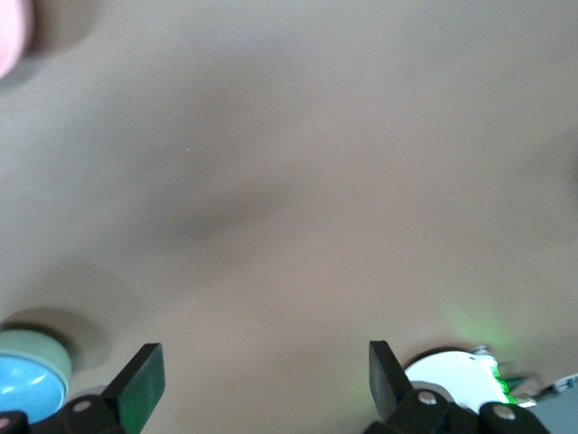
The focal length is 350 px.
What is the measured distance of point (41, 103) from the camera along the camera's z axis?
31.5 centimetres

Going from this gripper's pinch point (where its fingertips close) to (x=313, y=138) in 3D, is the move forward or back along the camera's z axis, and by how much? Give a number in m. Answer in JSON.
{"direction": "forward", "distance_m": 0.193}

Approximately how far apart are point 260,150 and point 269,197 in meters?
0.056

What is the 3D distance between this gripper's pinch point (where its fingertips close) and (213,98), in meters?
0.245

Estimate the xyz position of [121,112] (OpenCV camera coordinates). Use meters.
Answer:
(-0.159, -0.099, 0.326)

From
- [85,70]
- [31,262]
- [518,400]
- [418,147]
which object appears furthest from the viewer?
[518,400]

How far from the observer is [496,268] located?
1.587 ft

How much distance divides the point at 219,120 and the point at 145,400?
0.265m

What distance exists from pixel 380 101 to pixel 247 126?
133 millimetres

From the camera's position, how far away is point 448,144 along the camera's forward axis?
0.373 metres

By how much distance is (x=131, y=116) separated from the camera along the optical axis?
328 mm

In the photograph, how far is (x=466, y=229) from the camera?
17.32 inches

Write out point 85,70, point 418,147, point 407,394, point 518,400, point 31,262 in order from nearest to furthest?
point 407,394
point 85,70
point 418,147
point 31,262
point 518,400

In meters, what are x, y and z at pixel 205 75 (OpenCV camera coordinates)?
(-0.078, -0.129, 0.315)

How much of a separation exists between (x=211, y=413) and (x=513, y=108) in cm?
64.0

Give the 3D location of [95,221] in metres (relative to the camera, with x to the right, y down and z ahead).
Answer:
(-0.218, 0.004, 0.387)

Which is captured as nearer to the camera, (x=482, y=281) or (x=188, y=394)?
(x=482, y=281)

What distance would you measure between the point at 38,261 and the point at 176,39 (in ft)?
1.007

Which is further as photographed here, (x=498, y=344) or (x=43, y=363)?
(x=498, y=344)

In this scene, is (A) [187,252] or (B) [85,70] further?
(A) [187,252]

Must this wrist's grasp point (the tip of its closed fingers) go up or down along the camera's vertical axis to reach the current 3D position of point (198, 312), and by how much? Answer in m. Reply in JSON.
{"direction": "down", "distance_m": 0.068}

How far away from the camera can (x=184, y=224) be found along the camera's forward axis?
1.308 feet

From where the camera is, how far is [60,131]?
0.330 meters

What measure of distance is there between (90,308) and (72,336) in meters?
0.065

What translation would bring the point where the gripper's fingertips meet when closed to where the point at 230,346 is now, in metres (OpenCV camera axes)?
(-0.079, 0.132, 0.357)

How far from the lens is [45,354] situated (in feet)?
1.416

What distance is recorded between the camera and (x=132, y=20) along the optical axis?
0.287 m
